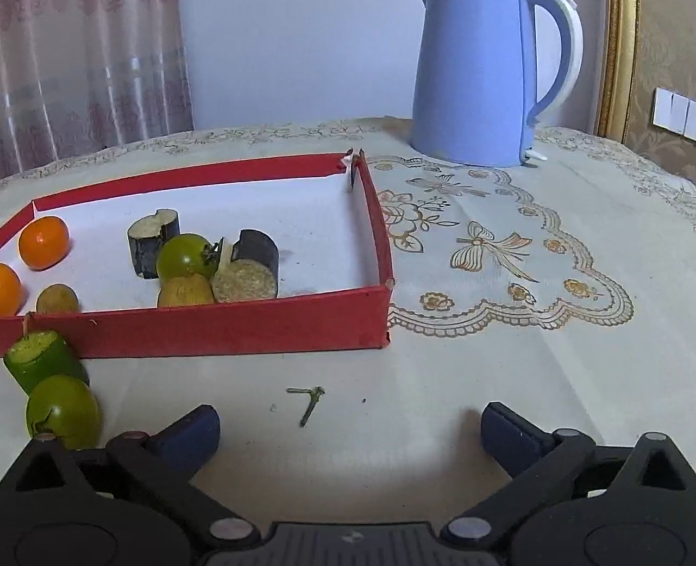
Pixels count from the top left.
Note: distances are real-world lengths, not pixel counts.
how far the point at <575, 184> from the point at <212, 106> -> Approximately 118.0cm.
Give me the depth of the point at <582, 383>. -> Approximately 16.6cm.
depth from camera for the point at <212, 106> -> Approximately 121.8cm.
